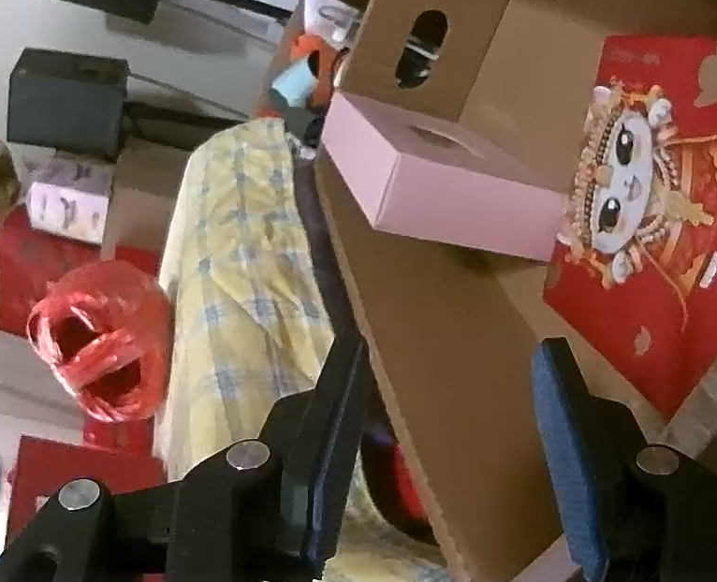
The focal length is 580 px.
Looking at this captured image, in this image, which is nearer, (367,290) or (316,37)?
(367,290)

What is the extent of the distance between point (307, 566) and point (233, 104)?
4.033 feet

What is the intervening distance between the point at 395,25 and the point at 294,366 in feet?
0.898

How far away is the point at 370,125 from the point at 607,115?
0.427 ft

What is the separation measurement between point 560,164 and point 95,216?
839 millimetres

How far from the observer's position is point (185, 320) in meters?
0.320

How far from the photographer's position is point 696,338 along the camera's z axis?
0.622 ft

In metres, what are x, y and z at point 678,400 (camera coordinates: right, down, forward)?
(0.119, 0.046, 0.195)

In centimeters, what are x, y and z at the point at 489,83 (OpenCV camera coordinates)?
(10.1, -16.1, 42.3)

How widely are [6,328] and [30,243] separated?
0.202 meters

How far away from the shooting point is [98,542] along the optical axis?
7.1 cm

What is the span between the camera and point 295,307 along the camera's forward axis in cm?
32.2

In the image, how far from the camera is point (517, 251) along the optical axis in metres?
0.310

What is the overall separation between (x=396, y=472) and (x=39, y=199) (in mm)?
874

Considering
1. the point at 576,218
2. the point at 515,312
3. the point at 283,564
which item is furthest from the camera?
the point at 515,312

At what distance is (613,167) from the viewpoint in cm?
25.2

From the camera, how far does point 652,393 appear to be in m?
0.209

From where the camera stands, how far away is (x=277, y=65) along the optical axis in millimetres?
855

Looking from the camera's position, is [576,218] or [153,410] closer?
[576,218]

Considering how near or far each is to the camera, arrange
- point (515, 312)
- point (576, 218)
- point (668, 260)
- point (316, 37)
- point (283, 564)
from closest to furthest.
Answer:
point (283, 564) < point (668, 260) < point (576, 218) < point (515, 312) < point (316, 37)

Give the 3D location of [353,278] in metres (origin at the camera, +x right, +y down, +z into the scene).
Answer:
(-0.003, -0.007, 0.332)

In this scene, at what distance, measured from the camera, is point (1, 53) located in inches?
39.50

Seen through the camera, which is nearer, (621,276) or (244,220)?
(621,276)
